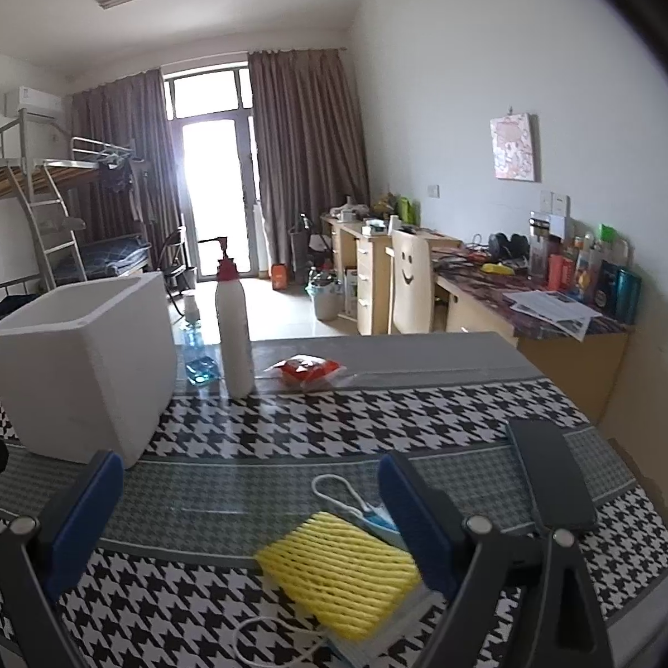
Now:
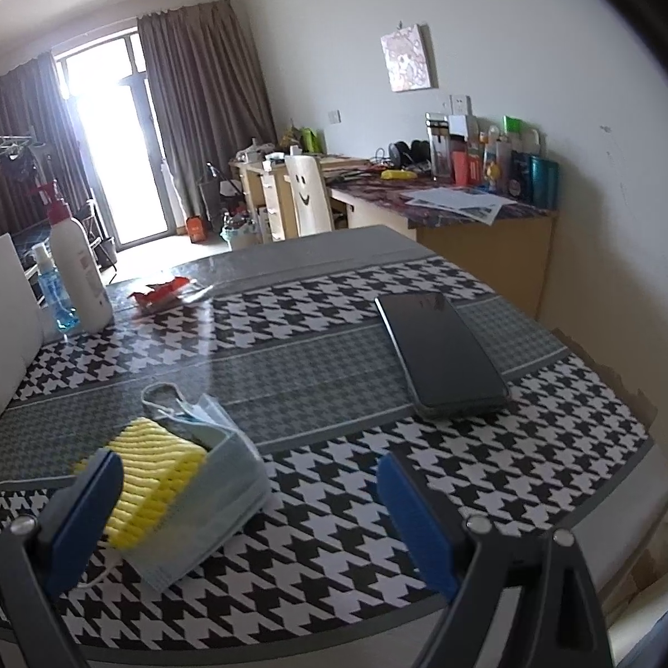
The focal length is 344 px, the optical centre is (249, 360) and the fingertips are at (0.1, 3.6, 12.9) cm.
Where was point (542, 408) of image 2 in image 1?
[613, 531]
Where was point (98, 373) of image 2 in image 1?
[254, 447]
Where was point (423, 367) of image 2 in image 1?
[545, 493]
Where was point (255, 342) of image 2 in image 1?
[411, 448]
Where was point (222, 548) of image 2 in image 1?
[403, 632]
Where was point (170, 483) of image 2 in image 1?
[405, 590]
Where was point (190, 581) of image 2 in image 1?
[377, 659]
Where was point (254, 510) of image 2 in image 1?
[430, 604]
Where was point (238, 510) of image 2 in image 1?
[425, 605]
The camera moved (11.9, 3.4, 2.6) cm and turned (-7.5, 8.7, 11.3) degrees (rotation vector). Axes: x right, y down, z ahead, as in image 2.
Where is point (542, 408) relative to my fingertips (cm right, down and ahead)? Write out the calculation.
In image 1: (613, 531)
Lens distortion: too large to triangulate
Depth ≈ 18.0 cm
Right of the camera ≈ 21.4 cm
Down from the camera ≈ 3.5 cm
Offset = (right, down, depth) - fingertips = (21.4, 3.5, 18.0) - (0.1, 3.6, 12.9) = (21.3, -0.1, 5.1) cm
Between the fingers? no
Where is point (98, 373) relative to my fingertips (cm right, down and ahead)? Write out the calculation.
In image 1: (254, 447)
Lens distortion: too large to triangulate
Depth ≈ 32.3 cm
Right of the camera ≈ -15.2 cm
Down from the camera ≈ 1.3 cm
Offset = (right, down, depth) - fingertips = (-15.2, 1.3, 32.3) - (0.1, 3.6, 12.9) = (-15.3, -2.3, 19.4) cm
Between the fingers? no
